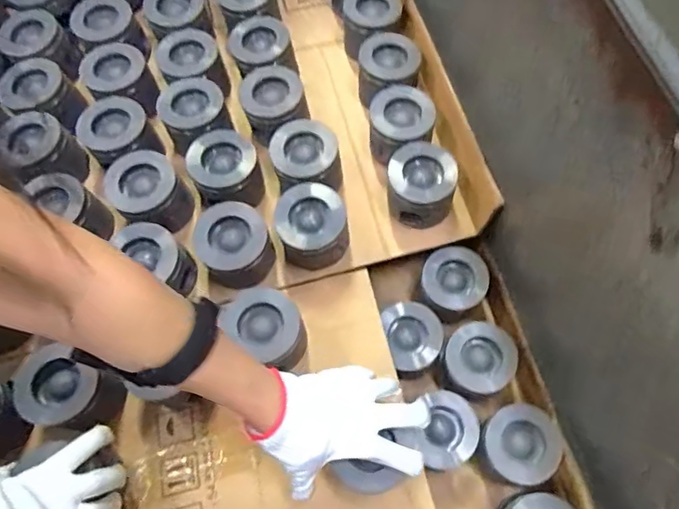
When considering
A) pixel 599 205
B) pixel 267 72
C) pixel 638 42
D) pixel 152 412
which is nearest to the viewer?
pixel 638 42

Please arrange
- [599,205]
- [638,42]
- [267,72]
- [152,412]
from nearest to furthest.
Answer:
[638,42], [599,205], [152,412], [267,72]

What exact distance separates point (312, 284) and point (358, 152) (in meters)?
0.21

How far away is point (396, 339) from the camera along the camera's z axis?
2.172ft

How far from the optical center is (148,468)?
615 millimetres

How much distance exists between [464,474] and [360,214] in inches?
14.66

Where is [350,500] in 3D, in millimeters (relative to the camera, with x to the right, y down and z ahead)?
(14, 278, 580)

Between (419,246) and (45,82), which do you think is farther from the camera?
(45,82)

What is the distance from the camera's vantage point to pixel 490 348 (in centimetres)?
64.3

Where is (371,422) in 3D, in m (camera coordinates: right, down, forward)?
(0.032, 0.168, 0.514)

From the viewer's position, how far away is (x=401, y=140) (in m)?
0.68

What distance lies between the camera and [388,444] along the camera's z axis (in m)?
0.51

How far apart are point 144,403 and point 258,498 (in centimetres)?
18.2

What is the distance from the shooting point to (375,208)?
0.73 metres

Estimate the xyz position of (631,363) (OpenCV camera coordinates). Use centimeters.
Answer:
(38.1, 14.3, 64.3)

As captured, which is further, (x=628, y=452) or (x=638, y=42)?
(x=628, y=452)

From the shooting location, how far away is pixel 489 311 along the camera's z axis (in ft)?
2.33

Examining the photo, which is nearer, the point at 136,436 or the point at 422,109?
the point at 136,436

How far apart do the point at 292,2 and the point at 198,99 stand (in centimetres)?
30.1

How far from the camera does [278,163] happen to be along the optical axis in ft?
2.22

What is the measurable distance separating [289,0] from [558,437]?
2.663 ft

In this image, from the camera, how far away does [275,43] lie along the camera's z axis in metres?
0.79

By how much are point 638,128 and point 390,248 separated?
1.262 feet
